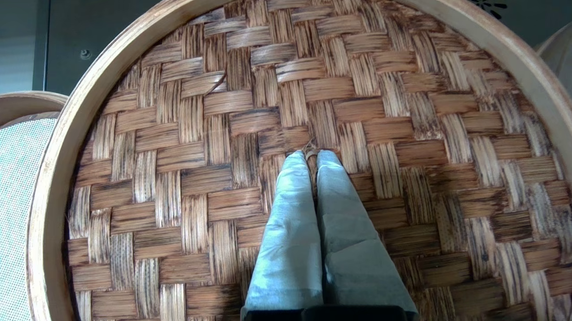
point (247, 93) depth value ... 14 cm
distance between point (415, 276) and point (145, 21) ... 17 cm
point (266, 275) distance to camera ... 7 cm
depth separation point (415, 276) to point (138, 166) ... 2 cm
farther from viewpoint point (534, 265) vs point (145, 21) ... point (145, 21)
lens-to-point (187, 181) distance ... 13 cm
